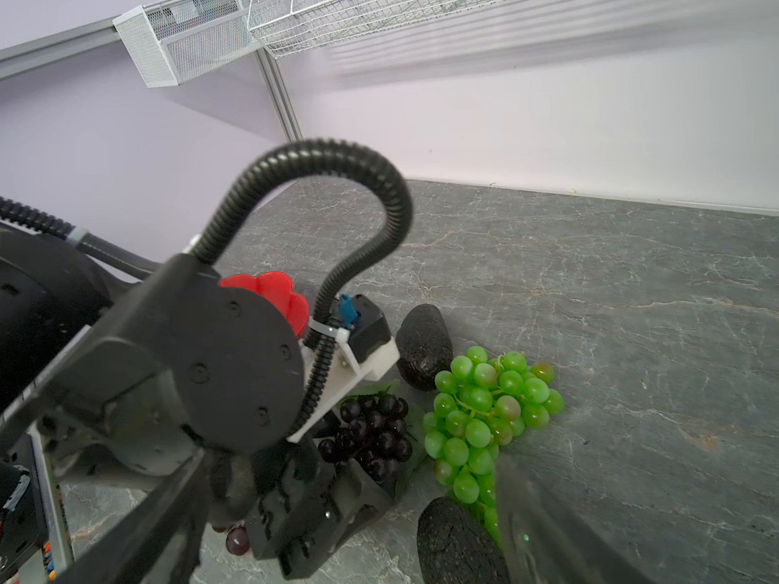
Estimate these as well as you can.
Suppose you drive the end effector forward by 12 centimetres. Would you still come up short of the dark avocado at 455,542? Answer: No
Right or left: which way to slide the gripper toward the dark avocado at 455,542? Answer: Right
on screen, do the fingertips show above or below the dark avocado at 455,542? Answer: Above
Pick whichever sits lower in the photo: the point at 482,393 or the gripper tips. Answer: The gripper tips
